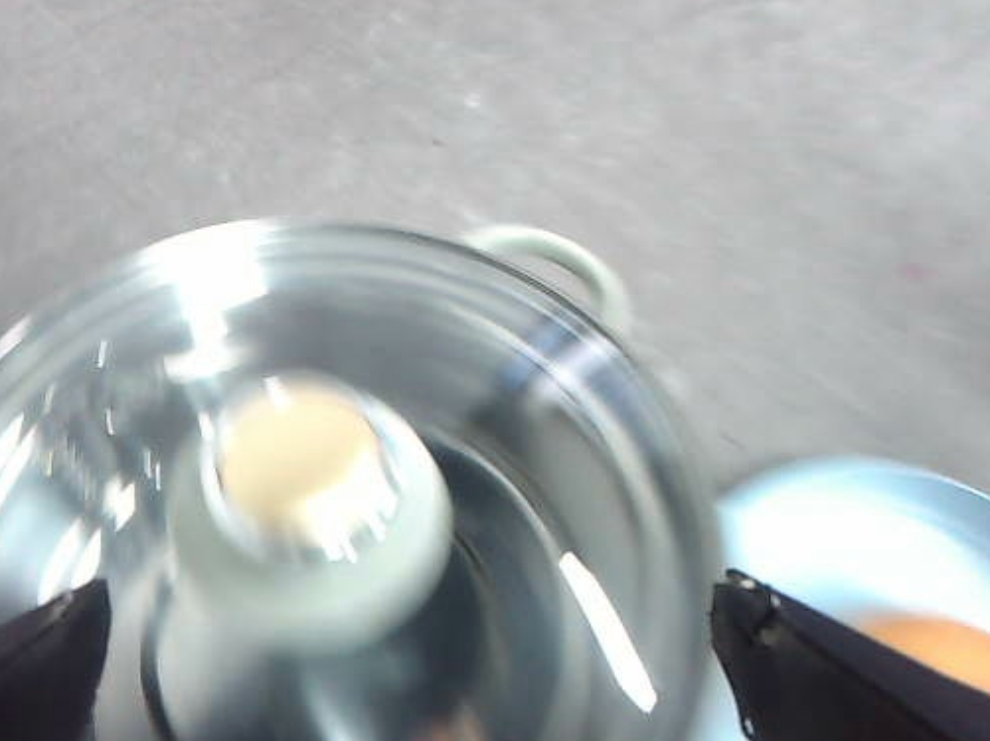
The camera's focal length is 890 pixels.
(1) Which direction and how far sideways to align the fingertips with the lid located at <28, 461>?
Solution: Left: 0.121 m
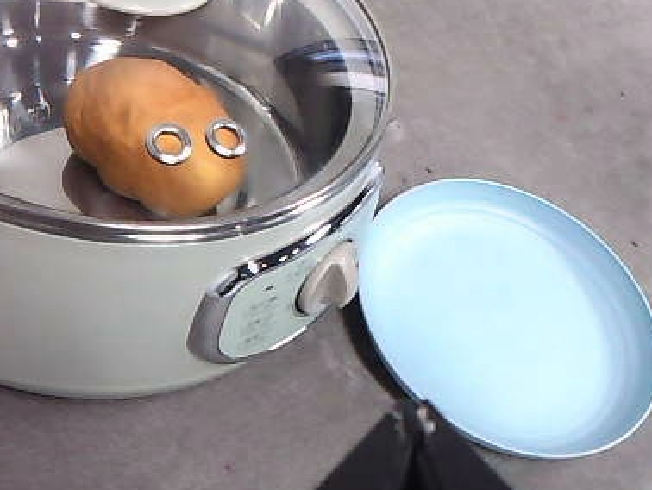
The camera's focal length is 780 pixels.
(2) Which direction and how far sideways to align the fingertips with the steamer located at <57, 306>?
Solution: Left: 0.133 m
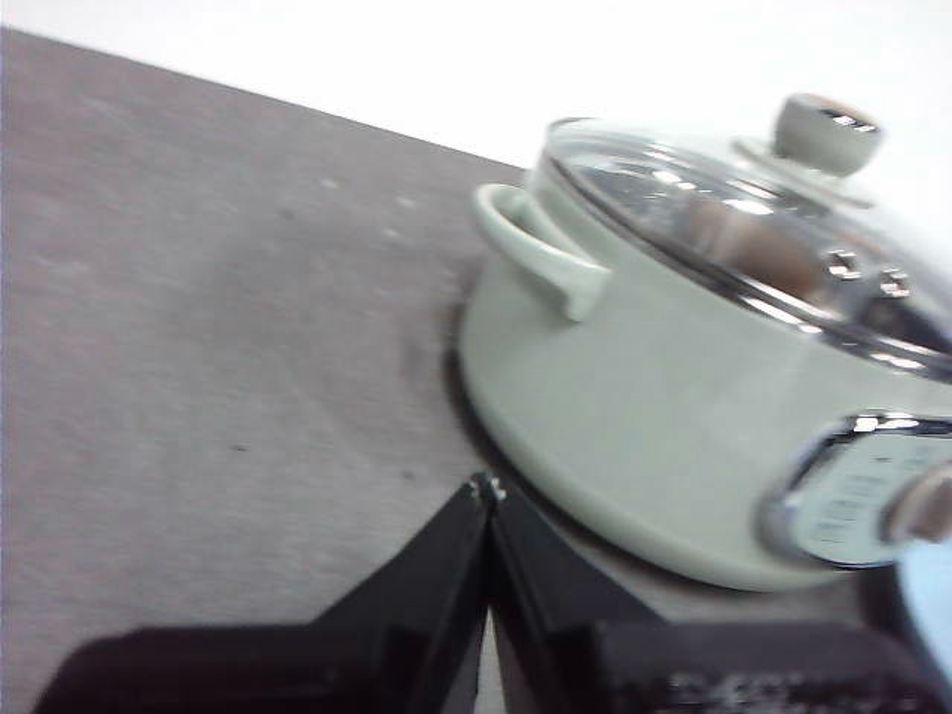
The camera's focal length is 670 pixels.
(3) Which direction and how far sideways to align the fingertips with the steamer located at <655, 433>?
Solution: Right: 0.064 m
